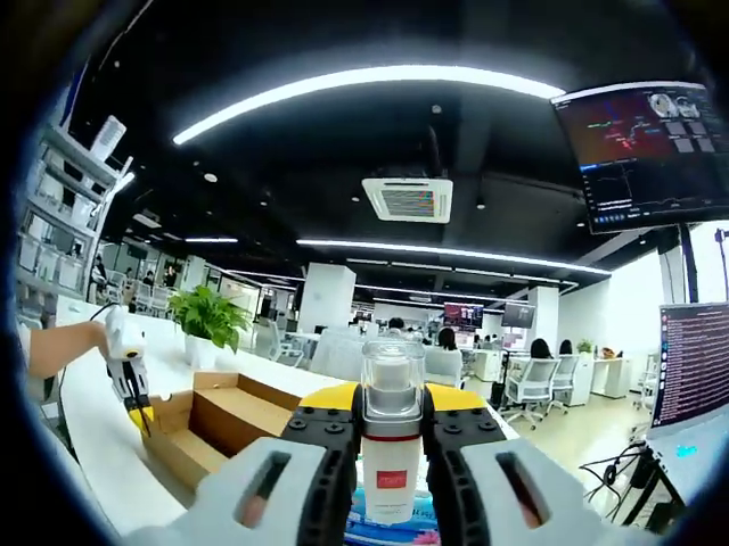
More than 200 centimetres between the camera and the point at x=460, y=308? Yes or no?
yes
Need depth of the point at x=589, y=306 from the camera. Roughly is fine. Write numbers in words.
three hundred ninety-six centimetres
What is the depth value of the point at x=238, y=325? Roughly is fine. Write numbers in words.
eighty-one centimetres
What's the z-distance of the point at x=410, y=295 from the camera? Roughly is fine. Write numbers in words.
five hundred one centimetres
Judging from the image, how far is the point at x=219, y=444 from the point at x=460, y=308? Roughly is fine. Write numbers in words.
three hundred fifty-two centimetres
What distance separates the point at x=219, y=444 from the camera? Roughly is fine. Write numbers in words.
twenty-nine centimetres
